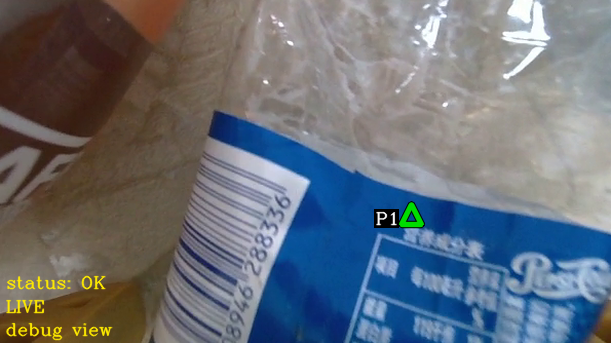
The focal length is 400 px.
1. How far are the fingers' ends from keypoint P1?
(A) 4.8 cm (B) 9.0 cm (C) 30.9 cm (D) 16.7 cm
(A)
